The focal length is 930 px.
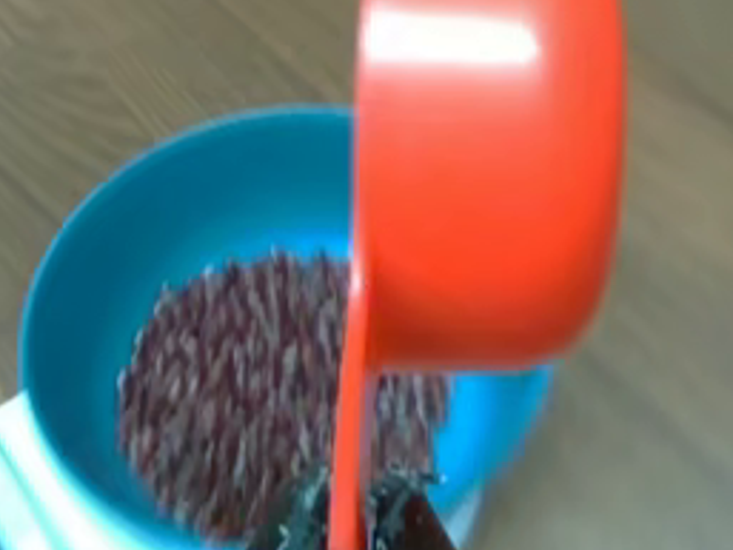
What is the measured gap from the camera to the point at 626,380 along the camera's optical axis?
1.290 ft

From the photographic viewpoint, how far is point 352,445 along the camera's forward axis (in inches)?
3.40

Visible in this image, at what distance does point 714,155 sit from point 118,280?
0.996 feet

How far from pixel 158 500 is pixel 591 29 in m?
0.25

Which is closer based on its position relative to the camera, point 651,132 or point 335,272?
point 335,272

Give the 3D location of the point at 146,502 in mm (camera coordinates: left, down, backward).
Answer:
(70, 72, -303)

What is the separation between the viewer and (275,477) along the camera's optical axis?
320 millimetres

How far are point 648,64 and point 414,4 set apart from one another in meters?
0.45

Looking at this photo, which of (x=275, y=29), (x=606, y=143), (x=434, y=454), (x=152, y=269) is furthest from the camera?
(x=275, y=29)

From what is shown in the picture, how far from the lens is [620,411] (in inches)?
15.12

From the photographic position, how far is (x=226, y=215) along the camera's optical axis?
36.2cm

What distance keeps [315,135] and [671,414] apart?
0.604ft

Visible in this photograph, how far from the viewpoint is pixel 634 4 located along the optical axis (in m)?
0.50

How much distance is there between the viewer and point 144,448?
31.7 centimetres

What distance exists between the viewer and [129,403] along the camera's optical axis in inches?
12.88

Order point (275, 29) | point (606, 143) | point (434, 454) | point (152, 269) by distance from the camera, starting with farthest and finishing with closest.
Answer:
1. point (275, 29)
2. point (152, 269)
3. point (434, 454)
4. point (606, 143)

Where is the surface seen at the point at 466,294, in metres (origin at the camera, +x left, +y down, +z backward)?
(-0.011, 0.002, -0.100)

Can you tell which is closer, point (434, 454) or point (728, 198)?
point (434, 454)

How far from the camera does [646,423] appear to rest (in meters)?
0.38

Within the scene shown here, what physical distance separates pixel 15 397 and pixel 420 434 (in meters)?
0.16

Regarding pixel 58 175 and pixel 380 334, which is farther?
pixel 58 175

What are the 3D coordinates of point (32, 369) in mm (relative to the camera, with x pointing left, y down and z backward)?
(101, 28, -286)

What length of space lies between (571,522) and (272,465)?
11.8cm
